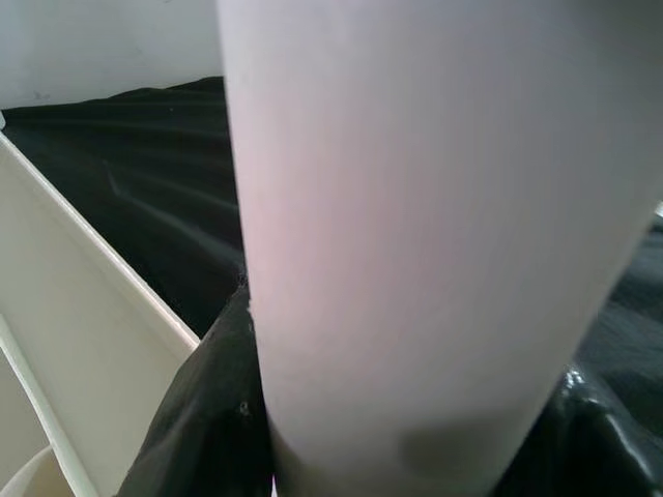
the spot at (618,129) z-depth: 1.7 in
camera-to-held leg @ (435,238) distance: 1.9 in
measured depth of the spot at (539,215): 1.9 in
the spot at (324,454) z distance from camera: 2.3 in
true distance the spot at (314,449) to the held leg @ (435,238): 1.4 in
